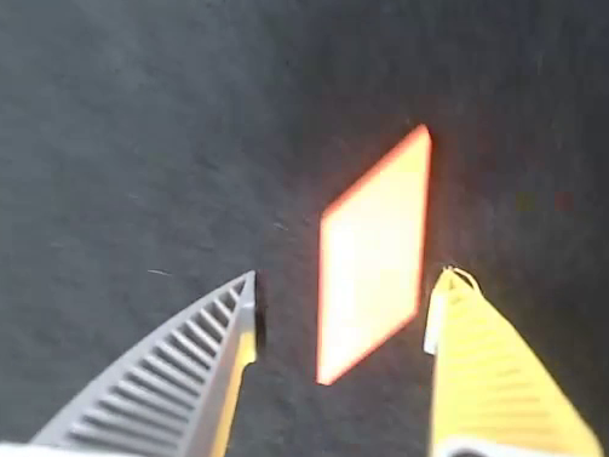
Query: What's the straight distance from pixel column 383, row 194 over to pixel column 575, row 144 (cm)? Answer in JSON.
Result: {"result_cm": 4.7}
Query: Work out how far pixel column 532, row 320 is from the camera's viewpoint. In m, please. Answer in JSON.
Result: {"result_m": 0.150}
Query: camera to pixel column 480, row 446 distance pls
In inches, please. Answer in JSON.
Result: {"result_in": 3.1}
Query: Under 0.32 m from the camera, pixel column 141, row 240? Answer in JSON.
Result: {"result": true}
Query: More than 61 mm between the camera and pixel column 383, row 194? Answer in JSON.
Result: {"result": true}
